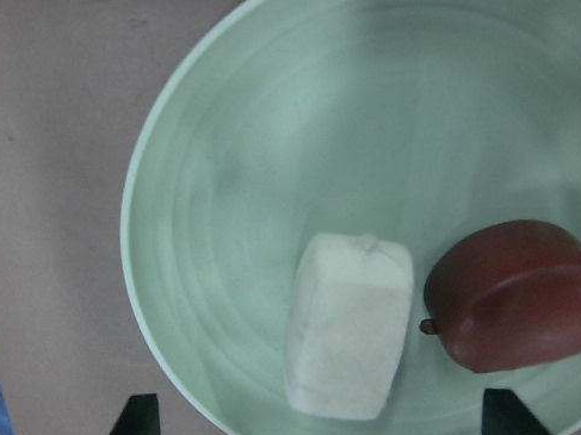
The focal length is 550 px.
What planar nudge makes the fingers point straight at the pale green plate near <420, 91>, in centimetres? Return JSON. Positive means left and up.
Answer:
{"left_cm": -3.7, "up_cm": 9.5}
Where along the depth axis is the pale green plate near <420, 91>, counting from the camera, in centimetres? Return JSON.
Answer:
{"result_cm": 18.9}
